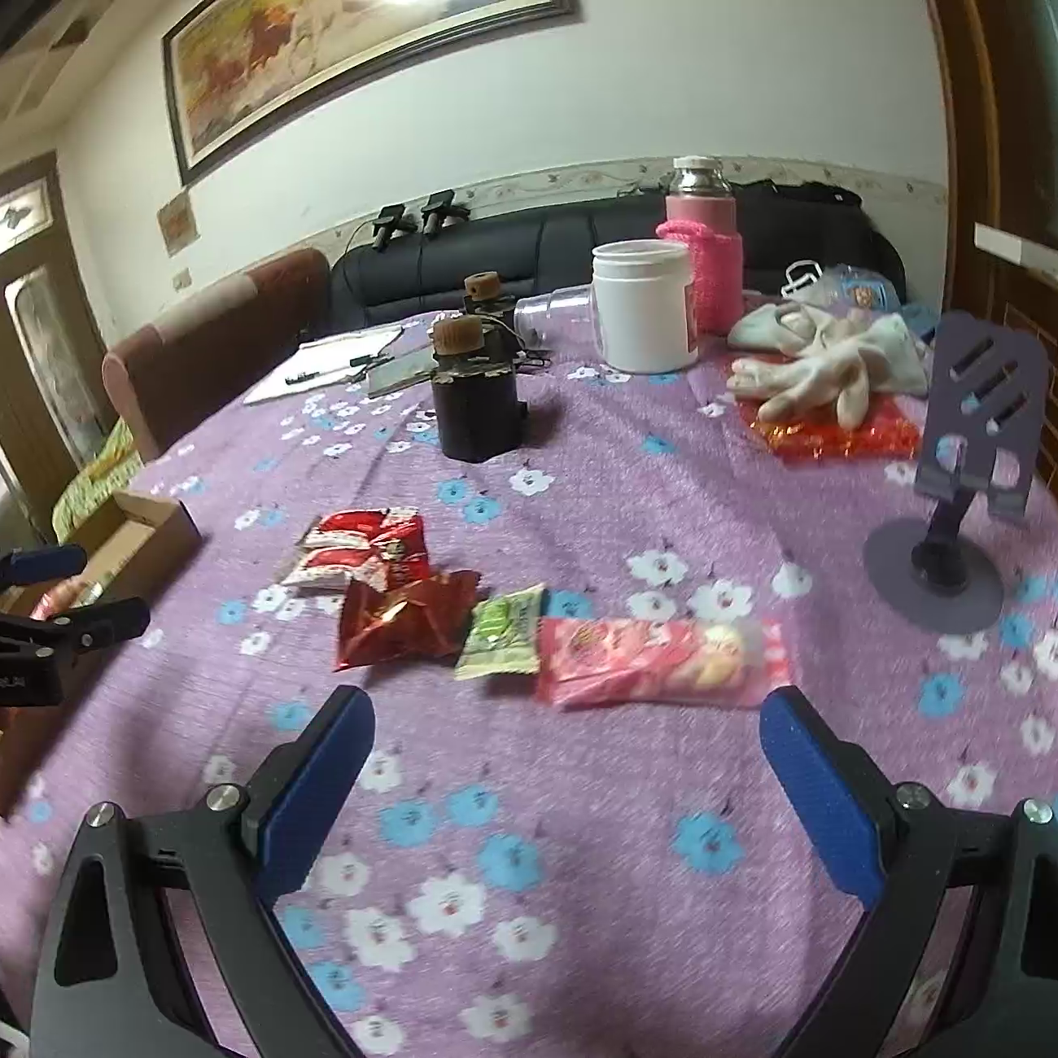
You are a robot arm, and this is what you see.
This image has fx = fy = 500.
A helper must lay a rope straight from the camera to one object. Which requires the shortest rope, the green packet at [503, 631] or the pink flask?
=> the green packet
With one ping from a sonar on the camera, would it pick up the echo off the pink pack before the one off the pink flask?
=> yes
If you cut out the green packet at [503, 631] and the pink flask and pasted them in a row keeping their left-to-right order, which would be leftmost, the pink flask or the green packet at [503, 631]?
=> the green packet
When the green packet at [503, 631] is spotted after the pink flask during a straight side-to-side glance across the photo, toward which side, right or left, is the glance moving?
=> left
